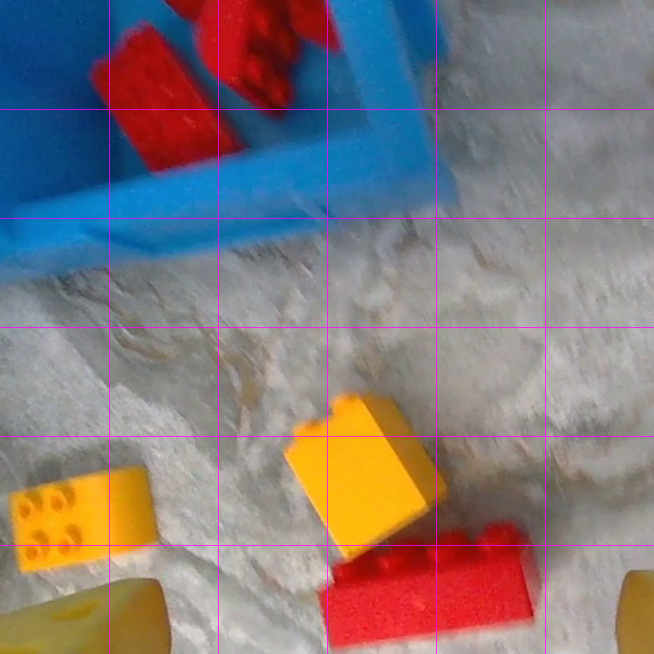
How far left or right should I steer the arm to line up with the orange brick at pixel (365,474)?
7 millimeters to the left
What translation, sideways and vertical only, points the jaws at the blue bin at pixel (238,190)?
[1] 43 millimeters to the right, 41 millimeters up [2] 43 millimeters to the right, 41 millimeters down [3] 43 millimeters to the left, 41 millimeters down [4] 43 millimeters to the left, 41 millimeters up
4
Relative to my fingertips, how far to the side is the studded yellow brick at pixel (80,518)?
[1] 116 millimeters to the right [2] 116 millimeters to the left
2
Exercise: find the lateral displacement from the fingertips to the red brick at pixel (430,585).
12 millimeters to the right
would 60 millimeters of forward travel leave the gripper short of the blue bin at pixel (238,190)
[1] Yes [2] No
1
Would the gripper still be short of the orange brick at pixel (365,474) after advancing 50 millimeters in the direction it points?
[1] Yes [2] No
1
